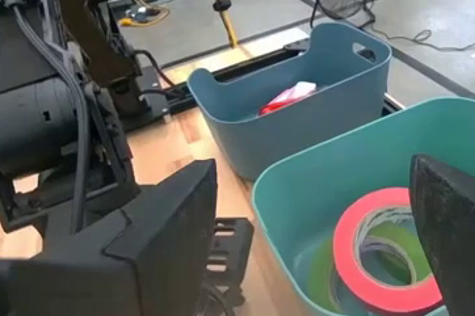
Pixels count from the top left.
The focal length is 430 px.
Where is the pink tape roll vertically relative to where my hand is pointing, in the wrist camera image? Answer in cm. A rough figure will do. Digits only. Count down as positive.
+22

Where is the smooth plastic green bin seen at <314, 182> vertically relative to where my hand is pointing, in the wrist camera image? Answer in cm. A rough figure will do. Digits only. Positive means down.
+19

right shift needed to reach the pink tape roll?
Yes

